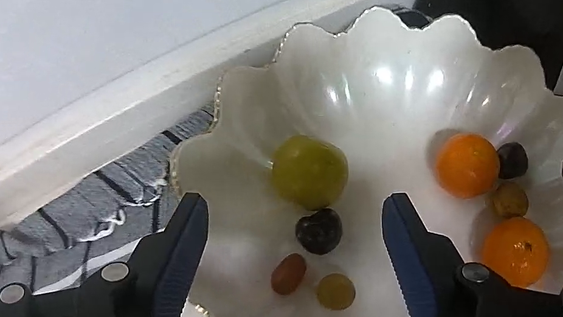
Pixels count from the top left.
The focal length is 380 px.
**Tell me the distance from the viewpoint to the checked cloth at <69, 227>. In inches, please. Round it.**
The checked cloth at <69, 227> sits about 10 inches away.

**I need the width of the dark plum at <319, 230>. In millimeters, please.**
Around 28 millimeters, I'd say.

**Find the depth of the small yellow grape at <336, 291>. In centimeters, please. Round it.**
It's about 20 centimeters away.

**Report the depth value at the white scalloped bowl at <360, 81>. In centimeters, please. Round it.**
28 centimeters, roughly.

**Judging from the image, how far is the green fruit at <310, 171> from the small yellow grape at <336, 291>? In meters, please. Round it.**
About 0.07 meters apart.

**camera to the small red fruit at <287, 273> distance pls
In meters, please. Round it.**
Roughly 0.20 meters.

